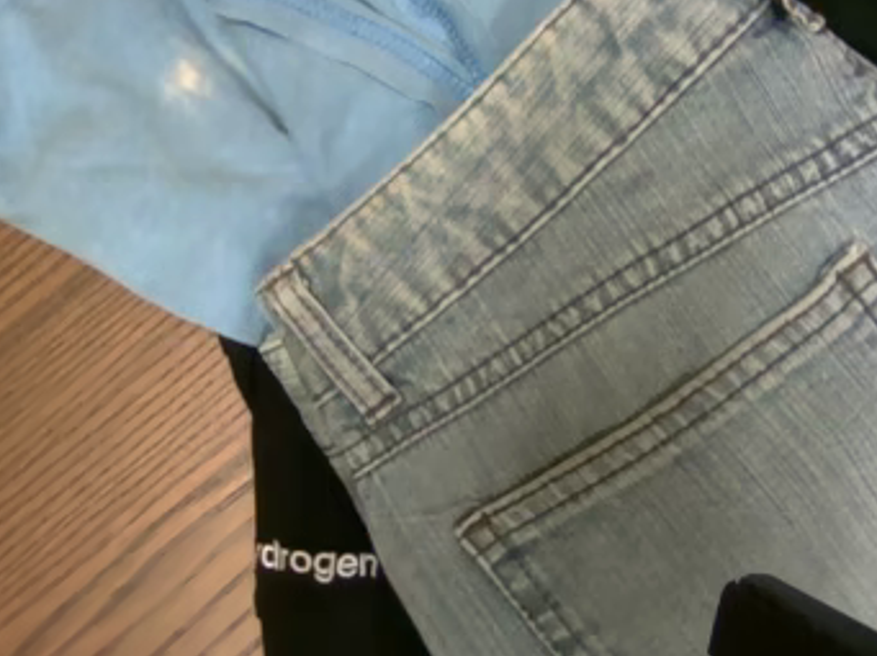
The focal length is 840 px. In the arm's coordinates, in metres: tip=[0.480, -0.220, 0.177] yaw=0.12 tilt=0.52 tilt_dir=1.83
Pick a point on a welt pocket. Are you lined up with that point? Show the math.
Welt pocket: pixel (819, 469)
Going straight down, the gripper lands at: (367, 478)
Offset right in the image: about 0.120 m
Offset up in the image: about 0.006 m
Image right, in the arm's axes = (cos(yaw), sin(yaw)) = (cos(0.12), sin(0.12)) = (0.993, 0.120)
Image up, in the arm's axes = (-sin(yaw), cos(yaw)) = (-0.120, 0.993)
Move = offset right * image right + offset up * image up = 0.120 * (0.993, 0.120) + 0.006 * (-0.120, 0.993) = (0.118, 0.020) m
New position = tip + move = (0.480, -0.220) + (0.118, 0.020) = (0.598, -0.200) m
Length of the move = sqrt(0.118^2 + 0.020^2) = 0.120 m
Lined up (within 0.02 m)? 0.120 >= 0.02, so no
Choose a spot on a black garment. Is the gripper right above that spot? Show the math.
Black garment: pixel (338, 623)
Going straight down, the gripper lands at: (367, 478)
Offset right in the image: about -0.010 m
Offset up in the image: about -0.046 m
Image right, in the arm's axes = (cos(yaw), sin(yaw)) = (cos(0.12), sin(0.12)) = (0.993, 0.120)
Image up, in the arm's axes = (-sin(yaw), cos(yaw)) = (-0.120, 0.993)
Move = offset right * image right + offset up * image up = -0.010 * (0.993, 0.120) + (-0.046) * (-0.120, 0.993) = (-0.004, -0.047) m
New position = tip + move = (0.480, -0.220) + (-0.004, -0.047) = (0.476, -0.267) m
Length of the move = sqrt((-0.004)^2 + (-0.047)^2) = 0.047 m
Lined up (within 0.02 m)? 0.047 >= 0.02, so no
